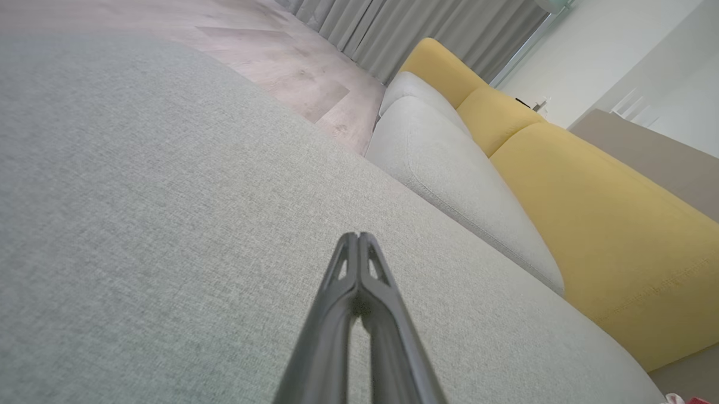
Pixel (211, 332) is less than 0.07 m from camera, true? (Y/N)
N
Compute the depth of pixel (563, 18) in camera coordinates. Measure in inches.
~105.1 in
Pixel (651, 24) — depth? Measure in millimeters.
~1599 mm
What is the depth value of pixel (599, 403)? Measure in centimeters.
~28.5 cm
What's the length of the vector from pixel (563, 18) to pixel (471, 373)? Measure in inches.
~138.9 in
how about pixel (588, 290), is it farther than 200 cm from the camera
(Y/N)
N
